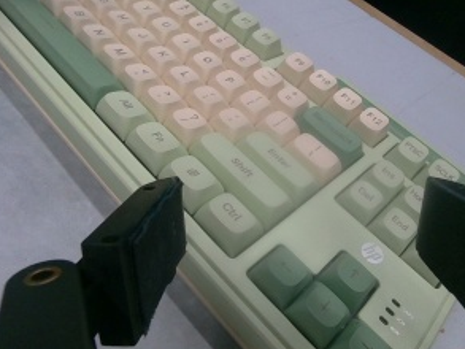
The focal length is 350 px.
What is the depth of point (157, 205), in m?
0.080
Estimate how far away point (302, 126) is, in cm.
17.9
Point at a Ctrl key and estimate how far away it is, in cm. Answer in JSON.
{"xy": [229, 213], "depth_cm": 13.2}
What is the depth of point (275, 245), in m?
0.137
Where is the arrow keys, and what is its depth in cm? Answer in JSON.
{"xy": [322, 303], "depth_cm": 11.9}
